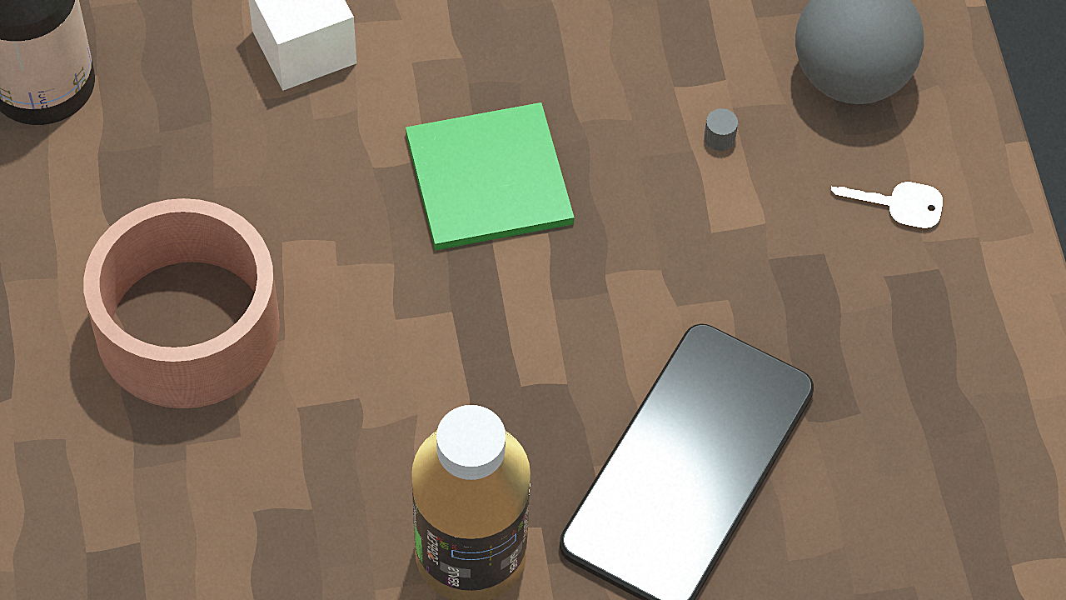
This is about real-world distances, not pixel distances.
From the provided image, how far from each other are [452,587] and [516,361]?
5.23 inches

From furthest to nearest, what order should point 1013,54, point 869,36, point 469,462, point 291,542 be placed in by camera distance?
point 1013,54, point 869,36, point 291,542, point 469,462

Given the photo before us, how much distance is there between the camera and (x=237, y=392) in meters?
1.25

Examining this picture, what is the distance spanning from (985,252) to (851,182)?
7.8cm

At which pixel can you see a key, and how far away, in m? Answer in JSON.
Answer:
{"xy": [903, 204], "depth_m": 1.306}

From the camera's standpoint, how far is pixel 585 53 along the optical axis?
1.35m

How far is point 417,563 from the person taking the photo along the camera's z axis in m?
1.20

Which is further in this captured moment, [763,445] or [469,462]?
[763,445]

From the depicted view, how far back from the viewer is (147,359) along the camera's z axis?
3.945ft

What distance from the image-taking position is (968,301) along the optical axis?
128.3cm

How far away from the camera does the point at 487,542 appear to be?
1138mm

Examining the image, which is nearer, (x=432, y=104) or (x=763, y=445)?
(x=763, y=445)

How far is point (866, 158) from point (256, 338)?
0.34 metres

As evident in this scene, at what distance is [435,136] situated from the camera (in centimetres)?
131.8

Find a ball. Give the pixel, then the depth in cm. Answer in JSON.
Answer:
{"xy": [859, 47], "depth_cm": 128.9}

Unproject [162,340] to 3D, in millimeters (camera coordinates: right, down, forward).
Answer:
(-184, 20, 1261)

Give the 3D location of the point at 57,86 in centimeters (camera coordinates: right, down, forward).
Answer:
(-24.4, -11.0, 130.0)

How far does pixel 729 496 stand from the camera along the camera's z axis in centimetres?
121.6

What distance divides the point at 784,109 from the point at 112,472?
1.313 ft
